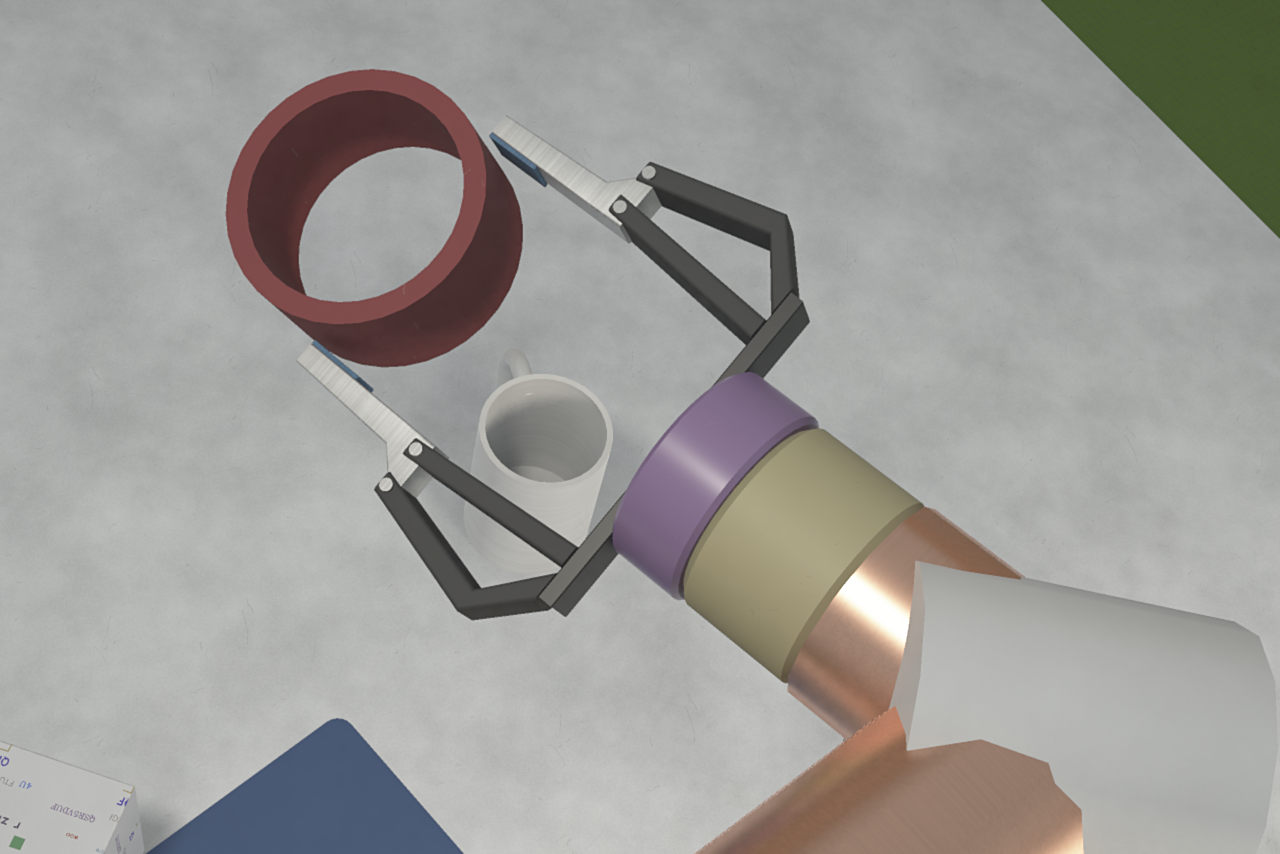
Are the camera and pixel (x=353, y=544) less than 16 inches apart? -> No.
The mug at (x=539, y=448) is how far from the camera? -> 39.8 inches.
What's the distance to pixel (x=557, y=530) from the camera position? -> 37.8 inches.
Depth estimate for pixel (x=340, y=183), please. -> 43.8 inches.
Work out whether pixel (x=614, y=526) or pixel (x=1022, y=380) is the more distant one. -> Pixel (x=1022, y=380).
For the log: distance between pixel (x=353, y=544) and the mug at (x=539, y=448)? -> 4.3 inches.
Tell me the distance from the camera to pixel (x=132, y=847). -> 33.7 inches.
Along the viewing direction, how far away is pixel (x=1274, y=799)? -> 39.2 inches.
